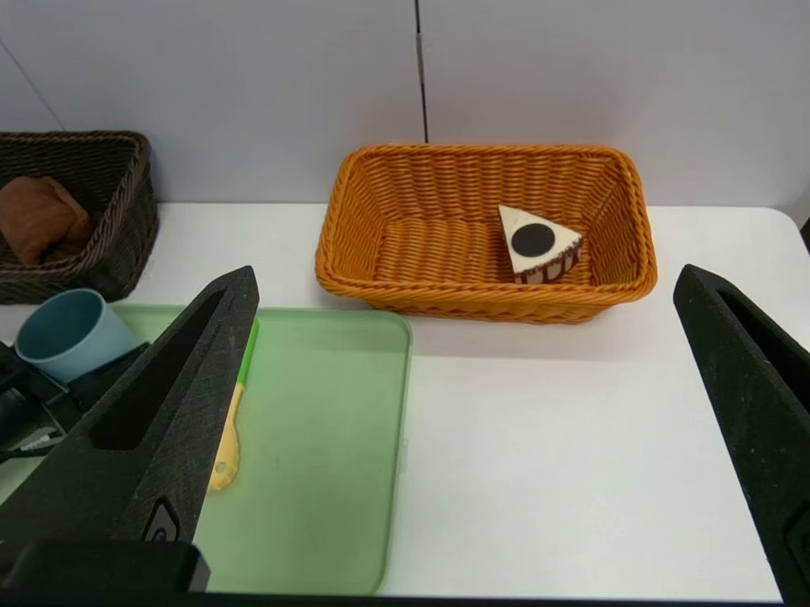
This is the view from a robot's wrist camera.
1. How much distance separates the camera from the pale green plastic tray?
roughly 43.9 centimeters
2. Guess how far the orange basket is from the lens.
roughly 59.4 centimeters
